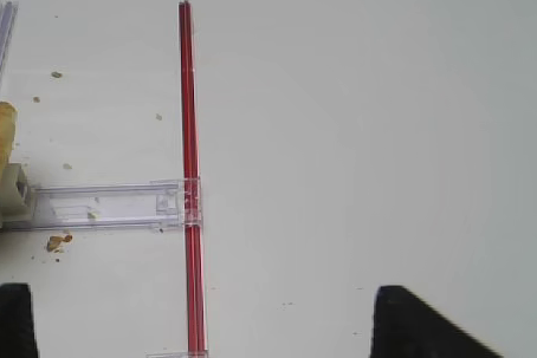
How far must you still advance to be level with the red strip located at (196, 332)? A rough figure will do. Roughly 0.19 m ahead of the tips.
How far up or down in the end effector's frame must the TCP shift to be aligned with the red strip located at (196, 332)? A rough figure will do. It's 0.15 m down.
